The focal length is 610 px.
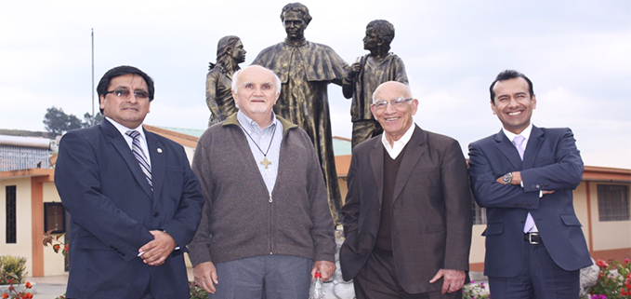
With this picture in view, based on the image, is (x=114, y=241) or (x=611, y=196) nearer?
(x=114, y=241)

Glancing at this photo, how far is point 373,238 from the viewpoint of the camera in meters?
3.41

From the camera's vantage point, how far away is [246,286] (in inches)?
129

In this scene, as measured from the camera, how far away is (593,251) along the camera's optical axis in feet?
55.4

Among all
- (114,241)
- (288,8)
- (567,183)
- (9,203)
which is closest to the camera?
(114,241)

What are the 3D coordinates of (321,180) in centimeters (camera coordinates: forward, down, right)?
(365, 18, 3)

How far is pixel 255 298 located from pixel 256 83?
1.20 metres

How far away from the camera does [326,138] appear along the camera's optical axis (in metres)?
6.04

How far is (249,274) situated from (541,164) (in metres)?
1.82

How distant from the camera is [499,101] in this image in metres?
3.71

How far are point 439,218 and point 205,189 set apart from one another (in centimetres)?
132

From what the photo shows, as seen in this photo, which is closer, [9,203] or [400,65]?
[400,65]

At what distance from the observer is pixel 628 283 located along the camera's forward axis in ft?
20.8

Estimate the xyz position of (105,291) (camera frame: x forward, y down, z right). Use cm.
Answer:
(294, 68, -102)

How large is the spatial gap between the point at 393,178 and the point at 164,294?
1.38m

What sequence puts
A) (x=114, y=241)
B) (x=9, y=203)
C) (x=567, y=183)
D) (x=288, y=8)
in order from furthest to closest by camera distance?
1. (x=9, y=203)
2. (x=288, y=8)
3. (x=567, y=183)
4. (x=114, y=241)

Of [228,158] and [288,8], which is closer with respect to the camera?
[228,158]

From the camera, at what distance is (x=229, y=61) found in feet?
22.0

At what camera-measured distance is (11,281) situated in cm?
930

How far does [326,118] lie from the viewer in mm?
6074

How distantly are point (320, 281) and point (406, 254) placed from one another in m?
0.58

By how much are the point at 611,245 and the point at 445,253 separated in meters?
16.5

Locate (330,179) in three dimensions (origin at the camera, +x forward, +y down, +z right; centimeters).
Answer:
(609, 30, 15)
